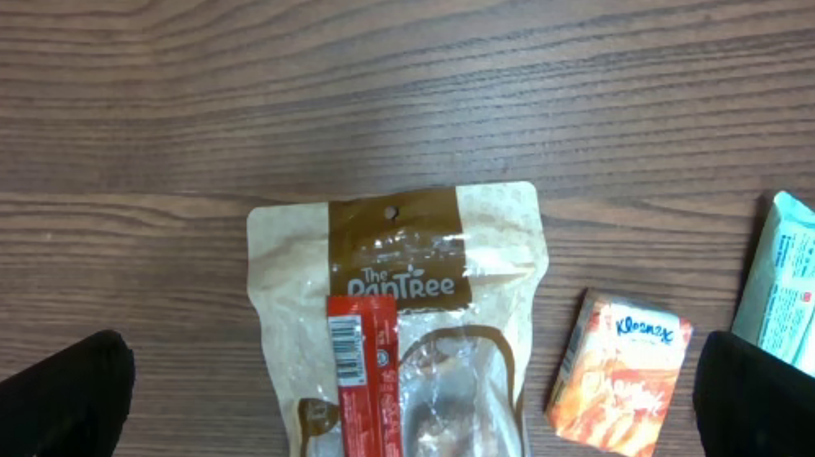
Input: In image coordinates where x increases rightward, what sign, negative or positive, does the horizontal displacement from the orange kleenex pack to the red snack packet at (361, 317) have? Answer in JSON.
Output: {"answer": "negative"}
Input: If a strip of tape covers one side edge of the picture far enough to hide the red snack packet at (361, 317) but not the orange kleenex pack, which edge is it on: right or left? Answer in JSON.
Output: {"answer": "left"}
